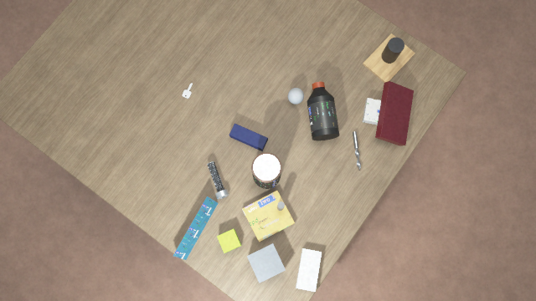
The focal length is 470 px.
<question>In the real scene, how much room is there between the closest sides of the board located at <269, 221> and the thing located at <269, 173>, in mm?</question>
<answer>11</answer>
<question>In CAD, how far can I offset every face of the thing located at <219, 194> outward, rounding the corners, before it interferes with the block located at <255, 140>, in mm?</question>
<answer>72</answer>
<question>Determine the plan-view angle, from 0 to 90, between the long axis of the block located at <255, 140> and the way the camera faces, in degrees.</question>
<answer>65</answer>
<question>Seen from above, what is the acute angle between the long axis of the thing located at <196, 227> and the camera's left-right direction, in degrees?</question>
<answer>61</answer>
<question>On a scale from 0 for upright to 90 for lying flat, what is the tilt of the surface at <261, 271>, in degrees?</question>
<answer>90</answer>
